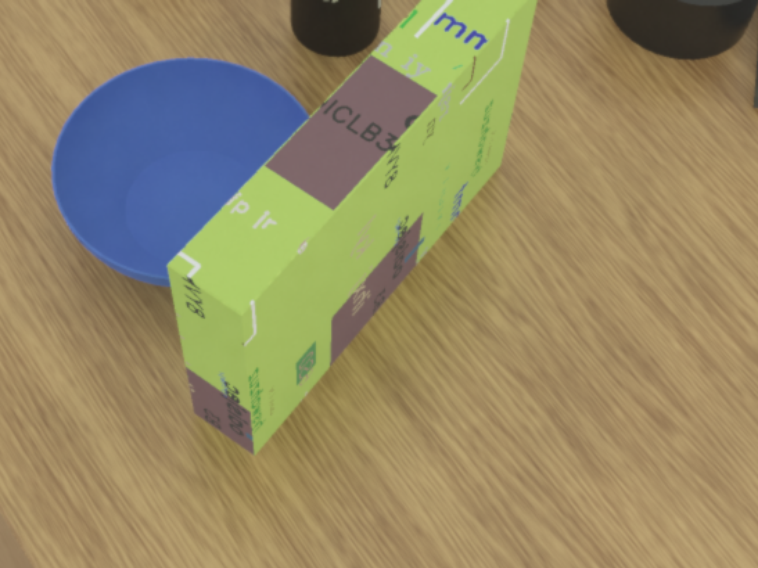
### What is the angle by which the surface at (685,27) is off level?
90°

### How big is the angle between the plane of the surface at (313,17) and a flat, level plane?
90°

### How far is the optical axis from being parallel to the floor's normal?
30°

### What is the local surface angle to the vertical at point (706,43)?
0°

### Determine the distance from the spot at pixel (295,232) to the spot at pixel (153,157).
214 mm

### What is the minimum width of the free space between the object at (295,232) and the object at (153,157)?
8 mm

